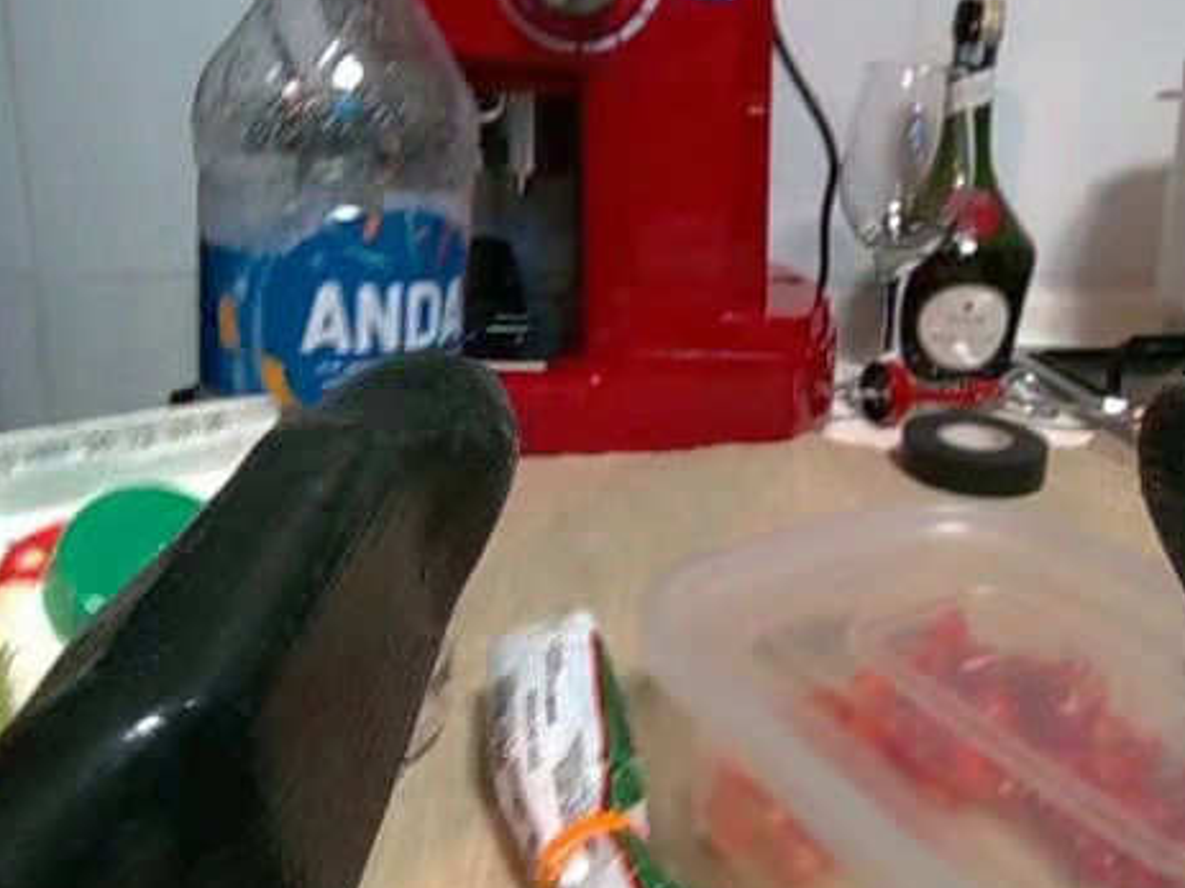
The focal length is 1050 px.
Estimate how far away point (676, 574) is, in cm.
26.0
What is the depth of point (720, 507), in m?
0.443
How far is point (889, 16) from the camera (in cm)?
70.7
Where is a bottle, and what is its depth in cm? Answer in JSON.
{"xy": [336, 108], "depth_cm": 22.9}
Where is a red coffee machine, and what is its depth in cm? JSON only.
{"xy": [592, 1], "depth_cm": 46.7}
